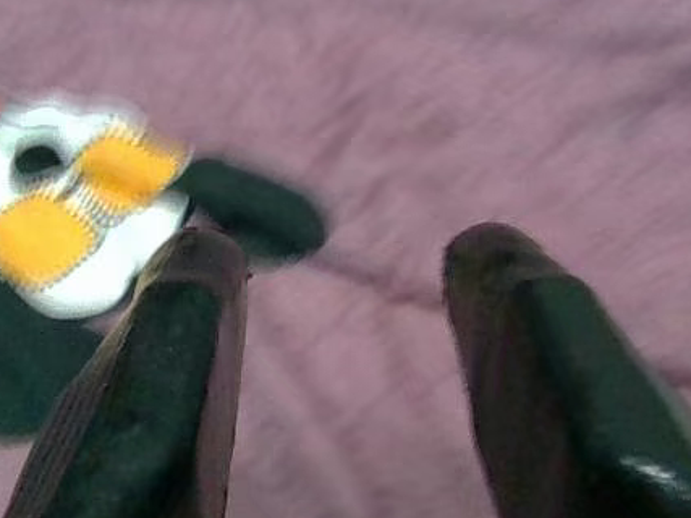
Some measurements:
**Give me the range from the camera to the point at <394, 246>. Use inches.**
Approximately 8.3in.

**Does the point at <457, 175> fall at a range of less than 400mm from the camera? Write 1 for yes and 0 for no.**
1

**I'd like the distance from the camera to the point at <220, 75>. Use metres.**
Around 0.258m.

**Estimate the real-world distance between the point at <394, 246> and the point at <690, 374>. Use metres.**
Roughly 0.089m.

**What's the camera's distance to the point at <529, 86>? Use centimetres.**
That's 27.2cm.

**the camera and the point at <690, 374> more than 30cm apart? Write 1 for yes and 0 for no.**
0

